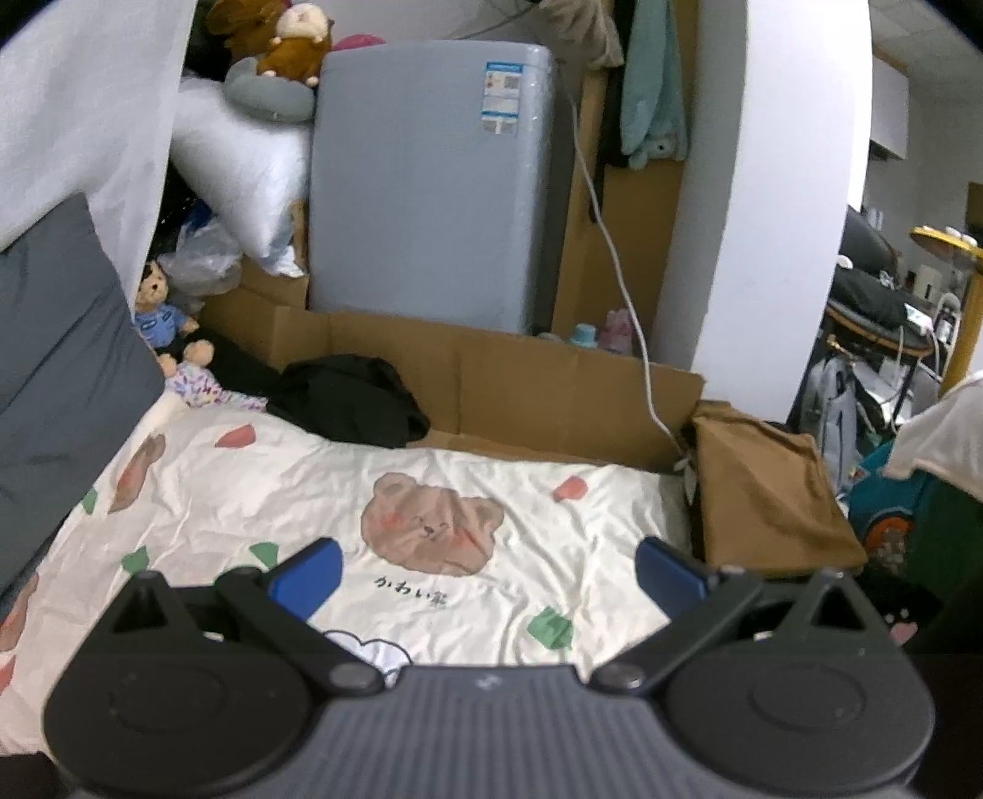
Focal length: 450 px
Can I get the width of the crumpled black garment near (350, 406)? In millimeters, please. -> 169
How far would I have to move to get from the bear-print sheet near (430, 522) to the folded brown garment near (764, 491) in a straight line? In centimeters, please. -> 51.0
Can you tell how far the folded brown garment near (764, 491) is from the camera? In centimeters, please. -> 58.7
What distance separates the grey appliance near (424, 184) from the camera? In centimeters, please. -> 73.8
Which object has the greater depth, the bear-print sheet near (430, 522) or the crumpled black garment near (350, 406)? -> crumpled black garment
